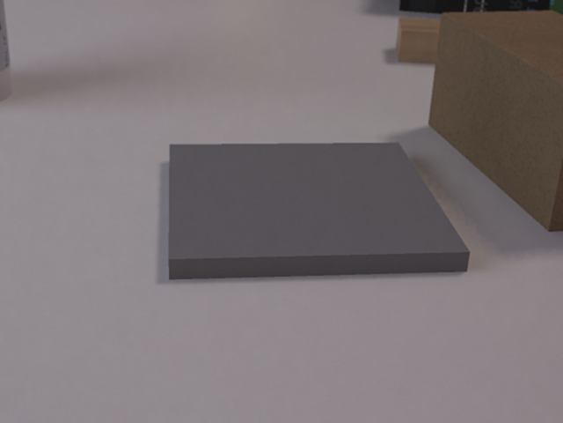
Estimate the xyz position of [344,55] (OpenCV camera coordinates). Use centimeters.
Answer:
(3.9, -9.7, 52.8)

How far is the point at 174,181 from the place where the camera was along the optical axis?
0.329 m

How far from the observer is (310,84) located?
473mm

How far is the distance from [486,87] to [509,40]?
21 mm

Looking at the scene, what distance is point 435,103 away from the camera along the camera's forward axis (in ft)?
1.338

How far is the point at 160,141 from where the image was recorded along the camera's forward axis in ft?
1.268

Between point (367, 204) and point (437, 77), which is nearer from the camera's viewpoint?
point (367, 204)

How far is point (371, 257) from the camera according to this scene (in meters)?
0.282

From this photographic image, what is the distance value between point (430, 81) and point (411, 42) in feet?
0.132

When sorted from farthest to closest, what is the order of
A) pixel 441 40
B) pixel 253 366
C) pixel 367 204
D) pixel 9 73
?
pixel 9 73 > pixel 441 40 > pixel 367 204 > pixel 253 366

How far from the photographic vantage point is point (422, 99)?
1.497 feet

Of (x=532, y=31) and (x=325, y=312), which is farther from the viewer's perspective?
(x=532, y=31)

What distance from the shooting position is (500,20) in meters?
0.383

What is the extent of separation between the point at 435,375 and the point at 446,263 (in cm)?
5.9

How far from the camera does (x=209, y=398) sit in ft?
0.732

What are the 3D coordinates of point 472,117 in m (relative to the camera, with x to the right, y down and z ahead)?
(0.084, -0.041, 0.371)

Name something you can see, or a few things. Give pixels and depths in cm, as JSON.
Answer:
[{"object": "tile", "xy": [303, 212], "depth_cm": 30.8}]

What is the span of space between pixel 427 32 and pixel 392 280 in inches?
10.57
